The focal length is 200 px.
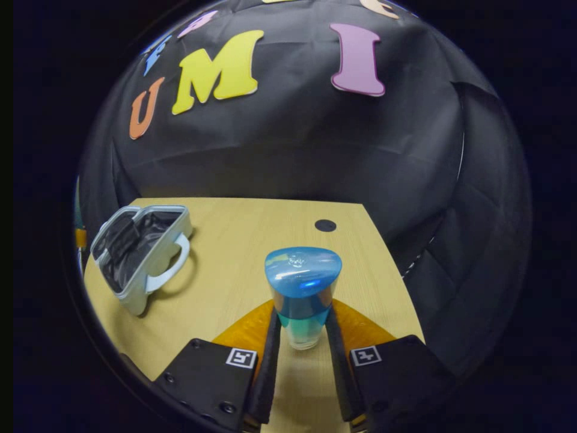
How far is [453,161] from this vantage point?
537 millimetres

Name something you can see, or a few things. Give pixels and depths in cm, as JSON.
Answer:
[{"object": "bottle", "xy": [302, 294], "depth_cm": 8.4}]

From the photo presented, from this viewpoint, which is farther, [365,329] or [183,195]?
[183,195]

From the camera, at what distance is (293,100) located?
1.649 feet

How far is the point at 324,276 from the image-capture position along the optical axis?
8.7 centimetres

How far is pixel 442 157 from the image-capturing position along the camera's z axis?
540 millimetres

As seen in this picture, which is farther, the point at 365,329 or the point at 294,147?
the point at 294,147

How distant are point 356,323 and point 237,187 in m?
0.66

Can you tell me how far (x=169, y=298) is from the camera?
0.28 m

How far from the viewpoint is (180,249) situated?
39.0 cm

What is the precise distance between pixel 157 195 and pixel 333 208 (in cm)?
71.2

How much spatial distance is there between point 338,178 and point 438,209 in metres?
0.47

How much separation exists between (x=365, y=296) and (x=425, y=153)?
0.60 meters

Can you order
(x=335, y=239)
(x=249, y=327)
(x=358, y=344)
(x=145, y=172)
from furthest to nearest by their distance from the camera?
(x=145, y=172) > (x=335, y=239) > (x=249, y=327) > (x=358, y=344)

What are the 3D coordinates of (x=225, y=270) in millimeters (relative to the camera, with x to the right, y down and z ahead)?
(-123, 115, 352)

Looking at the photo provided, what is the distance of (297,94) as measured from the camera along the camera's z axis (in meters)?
0.49

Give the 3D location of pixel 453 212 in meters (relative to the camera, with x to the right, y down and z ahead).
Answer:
(0.672, -0.040, 0.603)

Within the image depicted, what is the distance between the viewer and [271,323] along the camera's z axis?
0.337 ft
